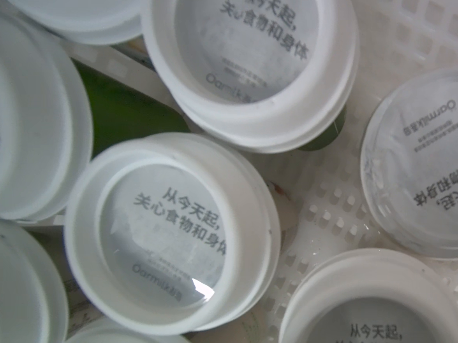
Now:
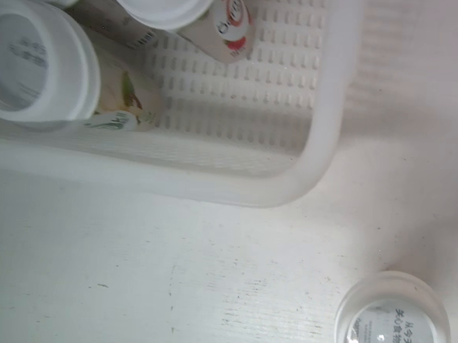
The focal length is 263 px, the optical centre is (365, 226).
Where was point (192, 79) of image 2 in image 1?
hidden
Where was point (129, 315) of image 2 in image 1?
out of view
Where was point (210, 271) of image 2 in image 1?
out of view
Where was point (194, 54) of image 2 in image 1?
hidden
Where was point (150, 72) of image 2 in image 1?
hidden
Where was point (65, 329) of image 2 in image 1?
out of view
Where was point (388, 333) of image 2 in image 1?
out of view
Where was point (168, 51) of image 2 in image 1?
[284, 267]
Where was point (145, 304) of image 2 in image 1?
out of view
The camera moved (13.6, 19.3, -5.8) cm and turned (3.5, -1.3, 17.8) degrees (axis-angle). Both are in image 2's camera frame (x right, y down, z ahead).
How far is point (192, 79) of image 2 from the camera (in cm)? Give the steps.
Same point in image 1: hidden, so can't triangulate
Depth ~ 22.9 cm
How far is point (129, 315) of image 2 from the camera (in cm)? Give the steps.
Same point in image 1: out of view, so can't triangulate
Depth ~ 24.2 cm
